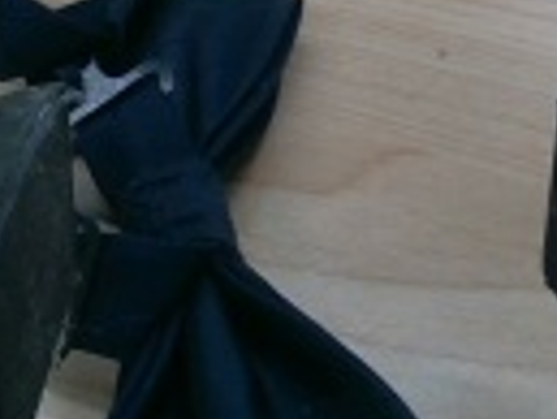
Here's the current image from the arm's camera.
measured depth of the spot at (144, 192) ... 13 cm
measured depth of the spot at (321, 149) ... 16 cm
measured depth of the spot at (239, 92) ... 15 cm
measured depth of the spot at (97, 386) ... 14 cm
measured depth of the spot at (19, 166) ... 8 cm
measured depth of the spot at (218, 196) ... 13 cm
